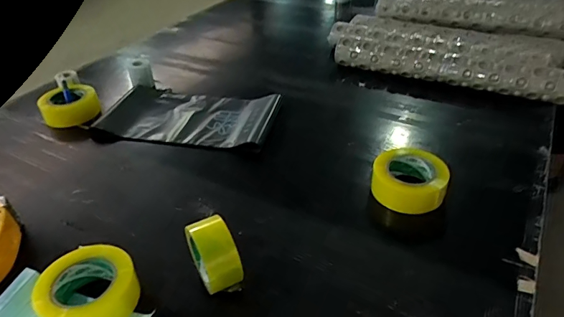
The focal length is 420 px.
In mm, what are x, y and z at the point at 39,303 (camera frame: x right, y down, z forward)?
(-306, 182, 529)

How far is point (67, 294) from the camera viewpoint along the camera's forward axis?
0.565 meters

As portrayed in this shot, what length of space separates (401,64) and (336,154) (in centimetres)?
55.5

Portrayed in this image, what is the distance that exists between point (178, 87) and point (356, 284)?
2.720 ft

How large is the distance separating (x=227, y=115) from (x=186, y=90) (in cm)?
27.6

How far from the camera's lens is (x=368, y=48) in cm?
121.7

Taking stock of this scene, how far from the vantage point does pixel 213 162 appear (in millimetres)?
841

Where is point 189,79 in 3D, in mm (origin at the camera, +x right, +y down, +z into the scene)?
(-261, -223, 1193)

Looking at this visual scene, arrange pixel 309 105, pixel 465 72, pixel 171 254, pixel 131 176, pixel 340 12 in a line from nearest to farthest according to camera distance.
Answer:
pixel 171 254, pixel 131 176, pixel 309 105, pixel 465 72, pixel 340 12

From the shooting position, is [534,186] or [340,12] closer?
[534,186]

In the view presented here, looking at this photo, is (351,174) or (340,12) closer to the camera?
(351,174)

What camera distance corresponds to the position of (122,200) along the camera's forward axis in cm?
75.1

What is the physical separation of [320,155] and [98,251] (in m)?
0.458

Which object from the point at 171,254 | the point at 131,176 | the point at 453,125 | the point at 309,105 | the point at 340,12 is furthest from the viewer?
the point at 340,12

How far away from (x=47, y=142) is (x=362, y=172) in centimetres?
67.9

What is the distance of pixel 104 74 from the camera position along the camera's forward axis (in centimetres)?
127.8

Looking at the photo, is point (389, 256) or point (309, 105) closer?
point (389, 256)

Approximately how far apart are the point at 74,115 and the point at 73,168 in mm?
188

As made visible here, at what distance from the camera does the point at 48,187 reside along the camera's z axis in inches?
31.29

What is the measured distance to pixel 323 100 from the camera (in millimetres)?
1211

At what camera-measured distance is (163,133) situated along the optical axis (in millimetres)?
930

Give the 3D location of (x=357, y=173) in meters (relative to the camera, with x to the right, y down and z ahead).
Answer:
(0.146, 0.028, 0.813)

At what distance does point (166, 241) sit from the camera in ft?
2.206
